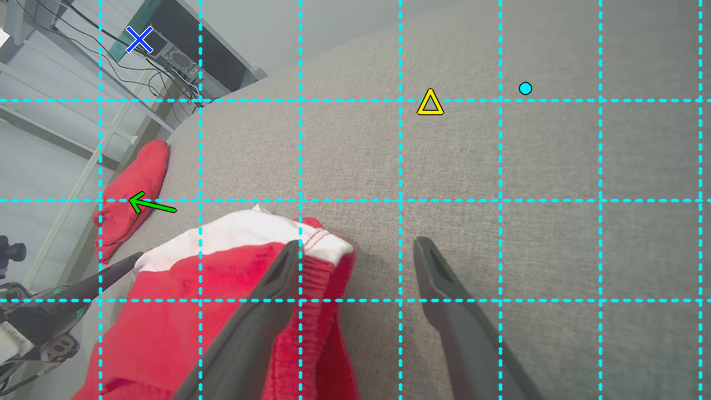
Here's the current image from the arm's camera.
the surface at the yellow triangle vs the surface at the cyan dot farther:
the surface at the yellow triangle
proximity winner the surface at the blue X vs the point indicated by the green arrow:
the point indicated by the green arrow
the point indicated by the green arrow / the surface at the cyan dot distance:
19.1 inches
